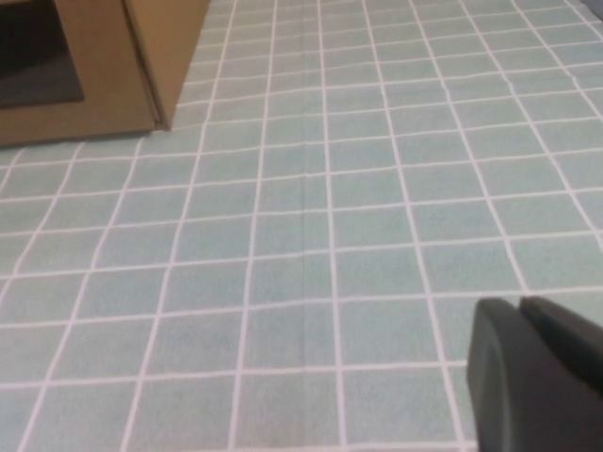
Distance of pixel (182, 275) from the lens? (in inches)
12.9

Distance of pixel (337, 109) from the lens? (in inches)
18.0

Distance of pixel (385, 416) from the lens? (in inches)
9.8

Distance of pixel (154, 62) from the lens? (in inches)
16.6

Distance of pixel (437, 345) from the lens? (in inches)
10.8

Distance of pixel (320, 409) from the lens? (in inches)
10.0

